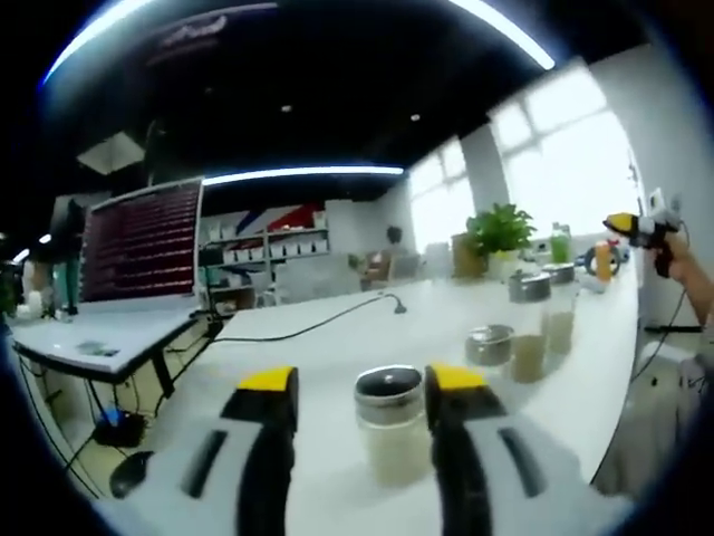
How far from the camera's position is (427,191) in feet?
13.425

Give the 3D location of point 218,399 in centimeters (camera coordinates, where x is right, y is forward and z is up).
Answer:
(-20.1, 23.5, -18.6)

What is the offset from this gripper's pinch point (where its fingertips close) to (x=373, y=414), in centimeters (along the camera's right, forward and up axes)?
(0.8, -1.3, -3.5)

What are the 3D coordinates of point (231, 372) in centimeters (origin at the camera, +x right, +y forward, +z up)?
(-23.1, 32.8, -18.9)

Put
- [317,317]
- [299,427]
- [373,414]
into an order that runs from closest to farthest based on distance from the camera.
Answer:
[373,414], [299,427], [317,317]

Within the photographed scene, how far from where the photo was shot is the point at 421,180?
4235mm

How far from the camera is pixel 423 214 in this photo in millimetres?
4342

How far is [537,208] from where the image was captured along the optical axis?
206.8 cm

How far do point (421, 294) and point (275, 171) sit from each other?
3.425 metres

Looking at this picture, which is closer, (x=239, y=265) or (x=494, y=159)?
(x=494, y=159)

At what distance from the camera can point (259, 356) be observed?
0.405 meters

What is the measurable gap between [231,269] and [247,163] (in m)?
2.619

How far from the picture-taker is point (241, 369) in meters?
0.345

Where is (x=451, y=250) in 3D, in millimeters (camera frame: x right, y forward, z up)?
(453, 1142, 70)

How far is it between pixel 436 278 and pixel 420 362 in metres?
0.896

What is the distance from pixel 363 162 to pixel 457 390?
14.754ft

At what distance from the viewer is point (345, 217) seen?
5715 millimetres

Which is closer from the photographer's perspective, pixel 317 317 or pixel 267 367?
pixel 267 367

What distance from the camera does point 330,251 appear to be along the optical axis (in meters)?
5.426

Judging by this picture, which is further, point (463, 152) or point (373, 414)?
point (463, 152)

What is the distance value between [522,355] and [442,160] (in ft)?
13.192

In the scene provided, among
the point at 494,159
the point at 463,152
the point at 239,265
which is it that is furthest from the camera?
the point at 239,265

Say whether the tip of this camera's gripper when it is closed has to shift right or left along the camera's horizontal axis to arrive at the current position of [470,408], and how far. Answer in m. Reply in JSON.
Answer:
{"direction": "right", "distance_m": 0.045}

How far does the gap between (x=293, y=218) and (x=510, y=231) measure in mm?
5125

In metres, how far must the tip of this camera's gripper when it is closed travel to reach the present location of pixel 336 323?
0.528

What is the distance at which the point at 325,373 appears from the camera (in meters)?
0.327

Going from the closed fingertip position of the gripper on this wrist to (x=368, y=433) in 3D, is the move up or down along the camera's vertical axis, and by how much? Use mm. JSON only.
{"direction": "down", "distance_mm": 52}
